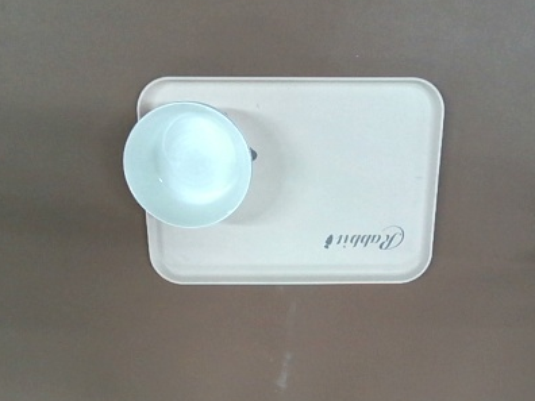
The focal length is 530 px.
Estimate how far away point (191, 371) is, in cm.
62.4
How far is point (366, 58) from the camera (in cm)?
51.7
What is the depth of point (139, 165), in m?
0.502
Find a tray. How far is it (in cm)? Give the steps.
Location: (338, 207)
Edge pixels: (289, 282), (291, 79)
Apparent span = √((291 − 289)² + (282 − 79)²) = 203 px
True span ≈ 22.0 cm
Distance = focal length × true span ÷ apparent span = 530 × 22.0 ÷ 203 = 57.4 cm
